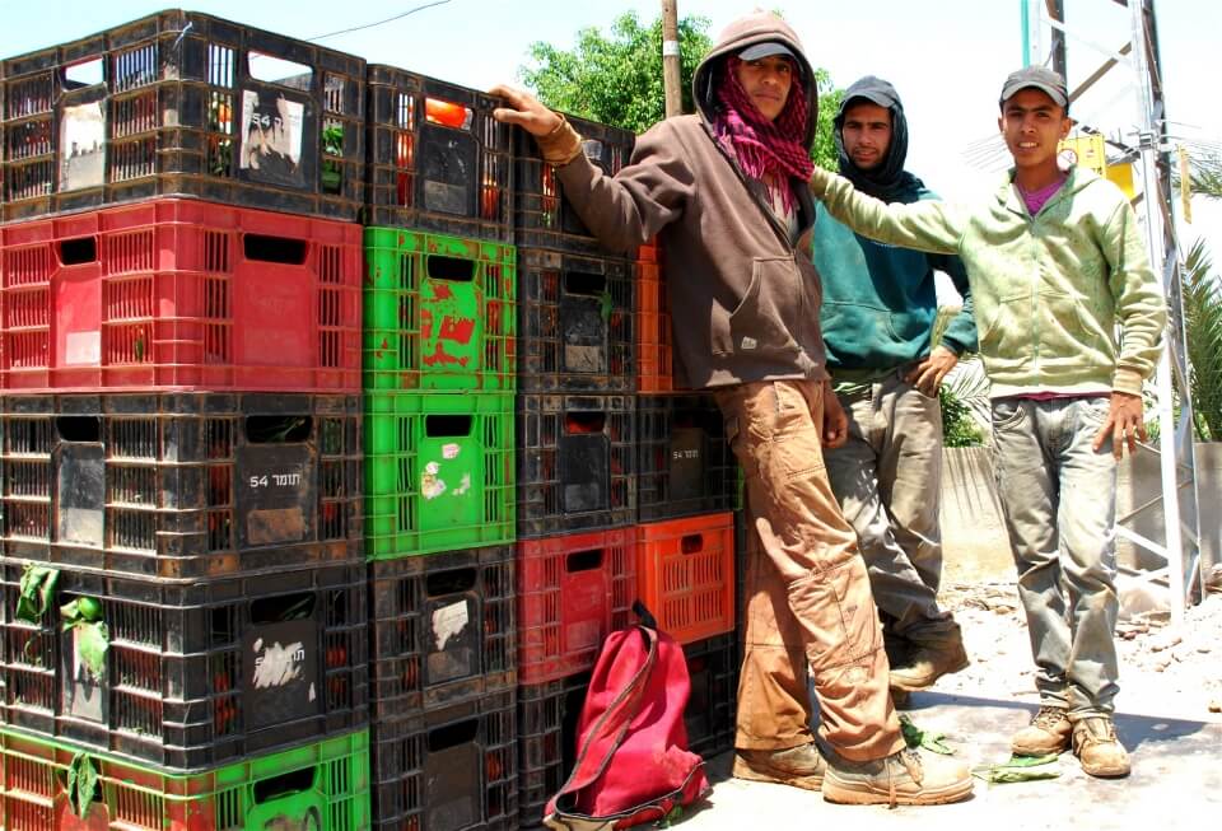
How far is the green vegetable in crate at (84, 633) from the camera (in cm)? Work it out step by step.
Edge pixels: (76, 597), (100, 680)
Physical span ≈ 22.8 cm
Span in pixels = √((100 − 76)² + (680 − 597)²) = 86 px
Focal length ≈ 1130 px
Depth = focal length × physical span / span in pixels = 1130 × 22.8 / 86 = 299.6 cm
